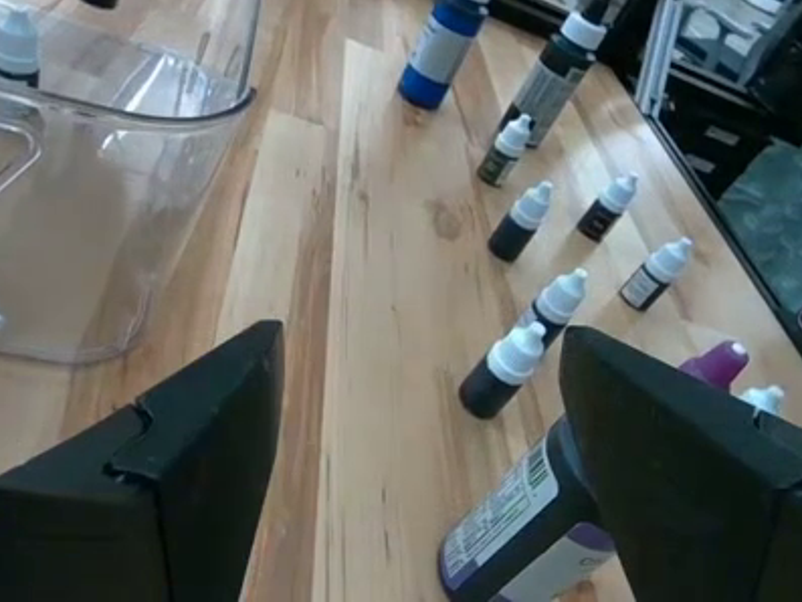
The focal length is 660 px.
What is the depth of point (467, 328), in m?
0.307
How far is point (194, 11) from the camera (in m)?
0.437
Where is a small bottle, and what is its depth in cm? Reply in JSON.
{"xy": [514, 235], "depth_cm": 35.4}
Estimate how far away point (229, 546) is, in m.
0.080
